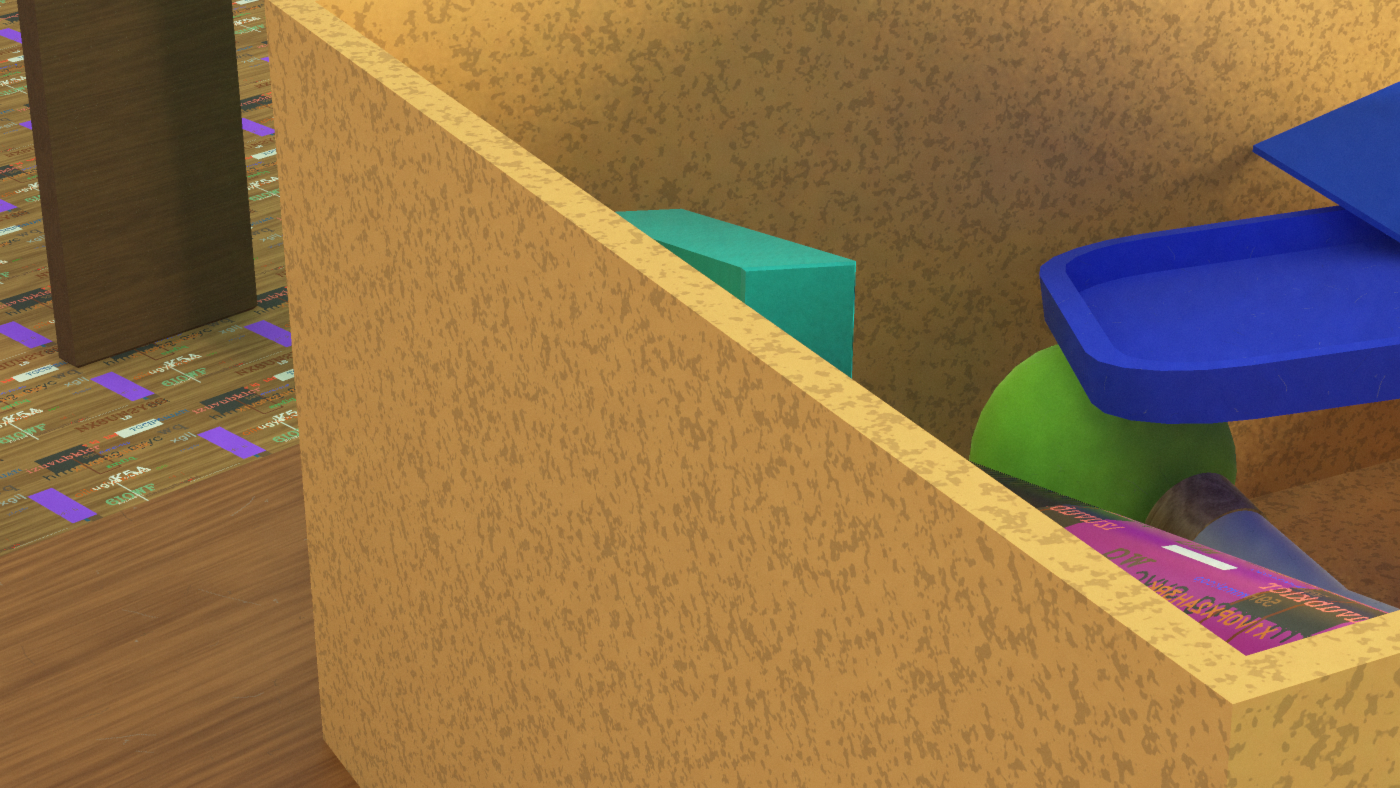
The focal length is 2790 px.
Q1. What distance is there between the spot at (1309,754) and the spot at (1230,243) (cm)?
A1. 45

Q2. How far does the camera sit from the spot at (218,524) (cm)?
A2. 93

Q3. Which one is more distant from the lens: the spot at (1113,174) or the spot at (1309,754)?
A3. spot at (1113,174)

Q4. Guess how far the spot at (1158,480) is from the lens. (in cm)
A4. 75

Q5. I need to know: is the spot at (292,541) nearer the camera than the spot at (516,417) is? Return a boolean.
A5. False

